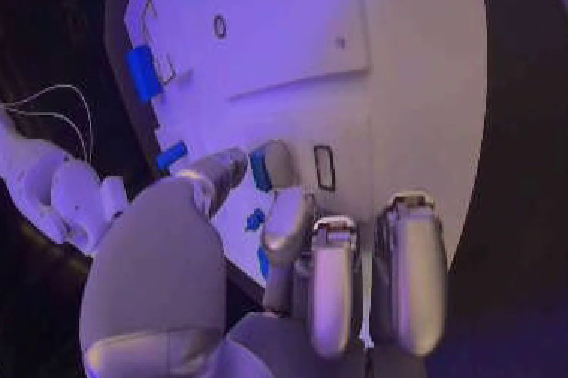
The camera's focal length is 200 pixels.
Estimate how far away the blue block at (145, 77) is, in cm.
22.4
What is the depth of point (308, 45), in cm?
8.6
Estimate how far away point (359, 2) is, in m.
0.064
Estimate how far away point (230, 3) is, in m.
0.104
